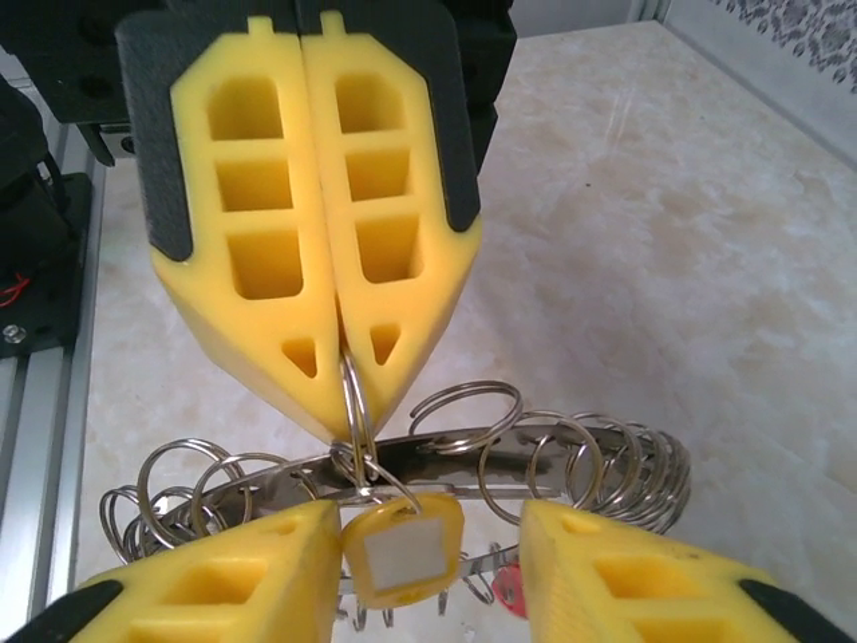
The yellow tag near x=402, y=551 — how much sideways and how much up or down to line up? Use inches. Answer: Left 0.2 inches, down 0.3 inches
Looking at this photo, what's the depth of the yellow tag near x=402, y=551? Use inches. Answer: 3.9 inches
